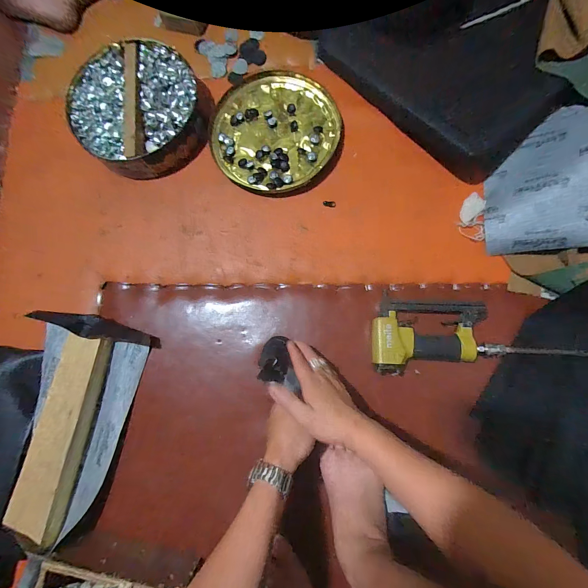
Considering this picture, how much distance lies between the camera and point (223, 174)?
1.895 feet

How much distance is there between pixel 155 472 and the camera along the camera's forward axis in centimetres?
52.0

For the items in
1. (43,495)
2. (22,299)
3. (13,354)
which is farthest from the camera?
(22,299)

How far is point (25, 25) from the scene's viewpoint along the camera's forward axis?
1.974 ft

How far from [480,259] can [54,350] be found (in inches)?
31.63

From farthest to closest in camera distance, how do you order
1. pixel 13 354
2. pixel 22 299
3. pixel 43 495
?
pixel 22 299
pixel 13 354
pixel 43 495

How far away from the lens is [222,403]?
1.764 feet

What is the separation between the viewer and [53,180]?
622 mm

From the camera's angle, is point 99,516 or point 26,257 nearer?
point 99,516

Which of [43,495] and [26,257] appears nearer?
[43,495]

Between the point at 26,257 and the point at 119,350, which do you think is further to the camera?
the point at 26,257

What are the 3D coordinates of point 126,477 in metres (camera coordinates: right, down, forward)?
(-0.296, 0.324, 0.511)

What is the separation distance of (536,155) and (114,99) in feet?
2.60

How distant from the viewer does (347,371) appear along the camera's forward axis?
546 mm

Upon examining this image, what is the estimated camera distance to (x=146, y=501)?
0.50 meters

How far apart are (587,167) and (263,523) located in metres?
0.70

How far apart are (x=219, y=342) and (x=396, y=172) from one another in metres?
0.48

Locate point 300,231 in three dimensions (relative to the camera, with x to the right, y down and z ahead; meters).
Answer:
(0.013, -0.121, 0.562)

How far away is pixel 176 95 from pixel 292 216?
0.33 m

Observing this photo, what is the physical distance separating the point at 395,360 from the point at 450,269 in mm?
217

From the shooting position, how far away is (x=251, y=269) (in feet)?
1.85

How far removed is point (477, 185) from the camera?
55.1 cm

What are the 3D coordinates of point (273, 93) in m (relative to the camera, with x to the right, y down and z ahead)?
(-0.042, -0.417, 0.602)
